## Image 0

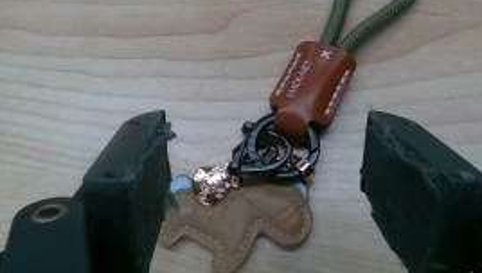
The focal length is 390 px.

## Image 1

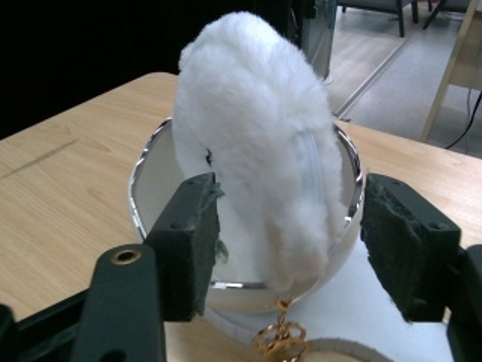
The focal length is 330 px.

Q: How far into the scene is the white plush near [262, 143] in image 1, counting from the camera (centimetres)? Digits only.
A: 11
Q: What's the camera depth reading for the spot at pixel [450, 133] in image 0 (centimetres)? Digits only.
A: 15
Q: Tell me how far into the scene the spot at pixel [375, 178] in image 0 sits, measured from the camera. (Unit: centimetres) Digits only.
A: 9
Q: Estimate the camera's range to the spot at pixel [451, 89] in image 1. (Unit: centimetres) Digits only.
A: 188
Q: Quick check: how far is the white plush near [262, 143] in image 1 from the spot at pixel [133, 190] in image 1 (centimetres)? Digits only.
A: 10
